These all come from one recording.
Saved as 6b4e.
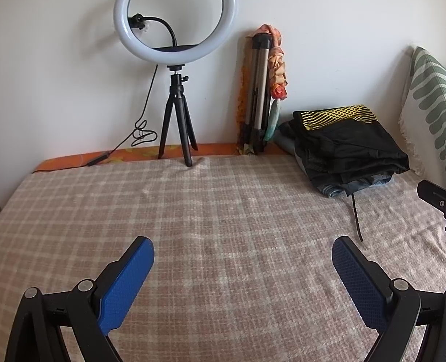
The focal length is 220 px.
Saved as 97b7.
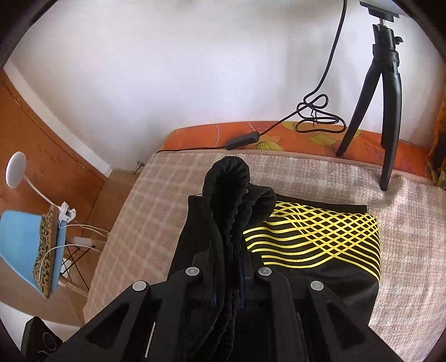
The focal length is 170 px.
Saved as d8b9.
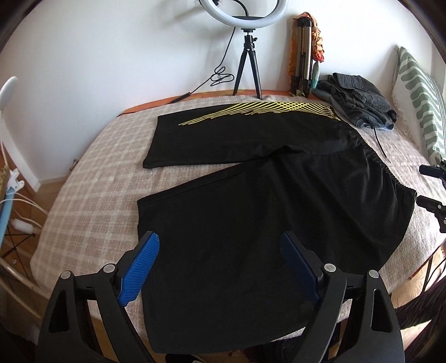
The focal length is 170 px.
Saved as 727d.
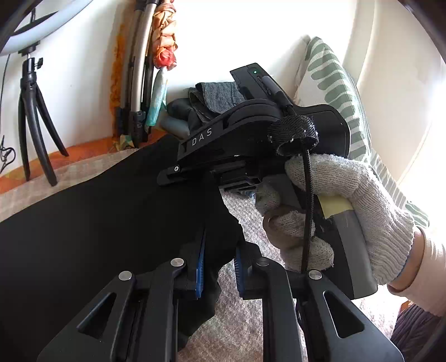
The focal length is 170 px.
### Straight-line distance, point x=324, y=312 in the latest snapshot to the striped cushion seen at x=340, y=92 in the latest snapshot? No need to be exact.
638 mm

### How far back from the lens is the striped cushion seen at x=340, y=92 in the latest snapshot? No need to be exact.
412 mm

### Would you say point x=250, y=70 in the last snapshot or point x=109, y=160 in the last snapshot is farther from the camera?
Point x=109, y=160 in the last snapshot

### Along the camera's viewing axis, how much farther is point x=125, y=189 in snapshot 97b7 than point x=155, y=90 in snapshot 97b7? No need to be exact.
756 mm

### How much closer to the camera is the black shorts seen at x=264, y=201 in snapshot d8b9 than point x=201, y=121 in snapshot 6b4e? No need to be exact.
375 mm

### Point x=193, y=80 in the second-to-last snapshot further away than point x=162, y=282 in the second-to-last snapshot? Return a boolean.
True

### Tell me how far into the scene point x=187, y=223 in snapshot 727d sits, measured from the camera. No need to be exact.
144 mm

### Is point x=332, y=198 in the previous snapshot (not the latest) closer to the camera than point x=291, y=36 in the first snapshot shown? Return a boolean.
True

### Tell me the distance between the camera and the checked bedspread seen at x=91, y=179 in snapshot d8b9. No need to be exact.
286 mm

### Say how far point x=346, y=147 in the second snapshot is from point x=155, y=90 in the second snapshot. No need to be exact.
422 mm

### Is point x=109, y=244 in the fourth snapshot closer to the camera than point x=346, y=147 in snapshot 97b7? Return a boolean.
True

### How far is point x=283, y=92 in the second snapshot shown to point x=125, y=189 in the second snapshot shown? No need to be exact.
1197 mm

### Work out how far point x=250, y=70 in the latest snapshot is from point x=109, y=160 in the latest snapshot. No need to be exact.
245 mm

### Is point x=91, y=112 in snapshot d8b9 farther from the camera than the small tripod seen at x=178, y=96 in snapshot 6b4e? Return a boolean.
True

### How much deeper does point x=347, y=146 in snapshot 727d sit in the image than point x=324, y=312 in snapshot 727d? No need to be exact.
39 mm

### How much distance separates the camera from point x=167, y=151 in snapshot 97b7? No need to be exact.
408 mm

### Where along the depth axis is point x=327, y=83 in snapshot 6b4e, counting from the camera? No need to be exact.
548 mm

